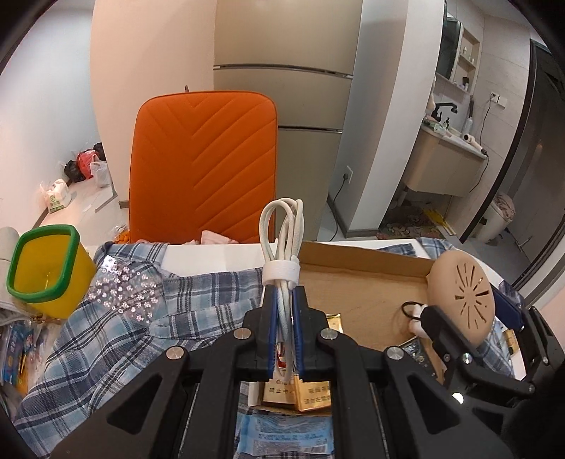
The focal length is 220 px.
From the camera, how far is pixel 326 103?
70.6 centimetres

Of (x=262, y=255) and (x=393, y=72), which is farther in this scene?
(x=393, y=72)

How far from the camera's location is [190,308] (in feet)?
0.726

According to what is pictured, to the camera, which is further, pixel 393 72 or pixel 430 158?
pixel 430 158

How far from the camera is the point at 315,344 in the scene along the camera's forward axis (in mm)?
72

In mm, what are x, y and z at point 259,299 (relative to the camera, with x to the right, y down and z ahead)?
(-26, 73, 241)

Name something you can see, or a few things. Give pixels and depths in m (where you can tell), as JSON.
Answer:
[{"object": "disc", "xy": [463, 300], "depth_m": 0.104}, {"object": "coiled white cable", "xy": [283, 240]}, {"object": "blue plaid shirt", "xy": [117, 332], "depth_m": 0.159}]

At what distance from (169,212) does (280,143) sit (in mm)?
529

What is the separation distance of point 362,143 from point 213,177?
3.176 feet

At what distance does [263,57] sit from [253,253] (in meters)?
0.682

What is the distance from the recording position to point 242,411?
0.153 metres

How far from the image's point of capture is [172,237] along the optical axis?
20.23 inches

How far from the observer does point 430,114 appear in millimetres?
1142

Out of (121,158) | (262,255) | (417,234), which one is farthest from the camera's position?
(417,234)

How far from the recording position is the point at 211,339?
19.7 centimetres

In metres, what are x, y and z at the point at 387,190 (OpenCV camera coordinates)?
(0.625, -0.266, 1.150)

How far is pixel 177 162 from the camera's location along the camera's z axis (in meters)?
0.413

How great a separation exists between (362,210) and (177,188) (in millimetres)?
1084
